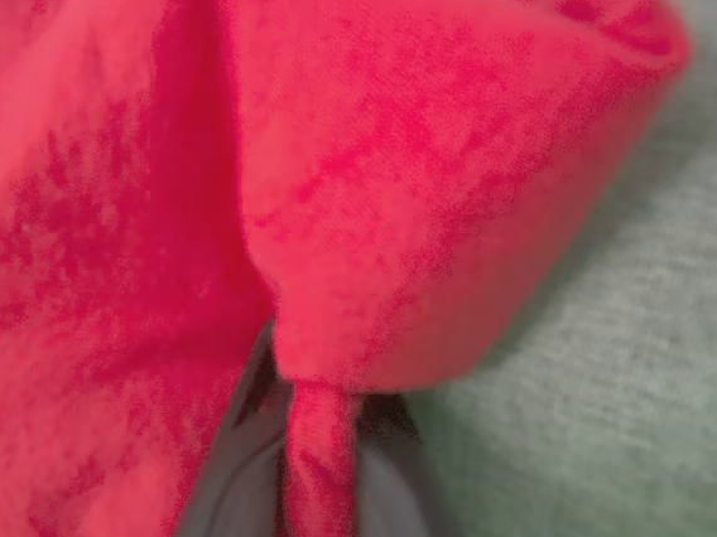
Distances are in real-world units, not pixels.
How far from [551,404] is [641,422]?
1.1 centimetres

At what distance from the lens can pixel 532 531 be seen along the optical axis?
84 mm

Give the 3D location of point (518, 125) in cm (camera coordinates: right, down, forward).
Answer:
(1.7, -1.5, 6.7)

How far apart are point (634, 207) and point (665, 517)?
0.04 meters

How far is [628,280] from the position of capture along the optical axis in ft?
0.25

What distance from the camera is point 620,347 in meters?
0.08

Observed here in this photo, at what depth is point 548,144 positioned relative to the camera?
0.07 m

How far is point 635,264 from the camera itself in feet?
0.24

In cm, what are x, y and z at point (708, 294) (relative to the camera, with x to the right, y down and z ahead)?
(3.9, 0.3, 7.0)

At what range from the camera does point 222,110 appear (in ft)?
0.29

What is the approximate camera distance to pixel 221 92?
8.9 cm

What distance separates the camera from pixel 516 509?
0.09 meters

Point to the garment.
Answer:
[10, 230]
